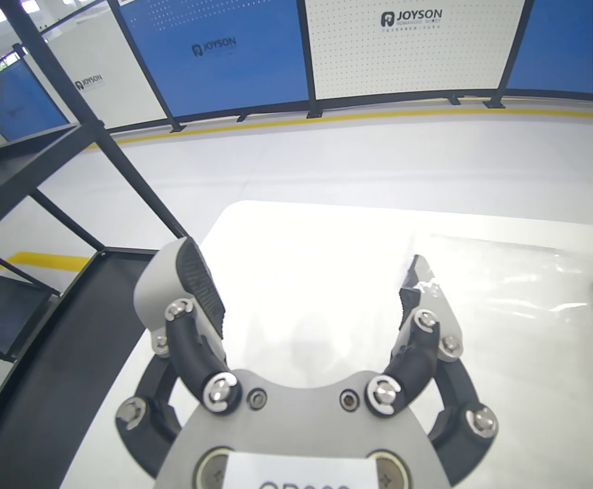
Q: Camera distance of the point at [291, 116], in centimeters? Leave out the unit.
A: 201.5
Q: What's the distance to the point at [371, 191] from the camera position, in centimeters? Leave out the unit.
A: 122.2
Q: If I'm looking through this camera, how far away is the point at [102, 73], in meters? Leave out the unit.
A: 1.796
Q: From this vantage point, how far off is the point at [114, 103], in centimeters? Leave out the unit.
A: 201.0
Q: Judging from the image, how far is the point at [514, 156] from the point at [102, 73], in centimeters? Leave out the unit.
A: 326.6
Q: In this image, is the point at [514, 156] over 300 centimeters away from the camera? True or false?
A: false
